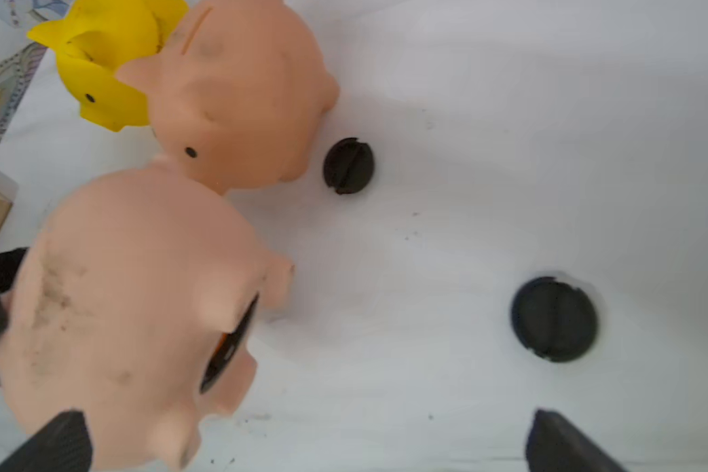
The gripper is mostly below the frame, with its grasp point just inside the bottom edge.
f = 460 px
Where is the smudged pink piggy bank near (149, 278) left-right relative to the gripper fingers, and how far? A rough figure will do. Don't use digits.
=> Six centimetres left
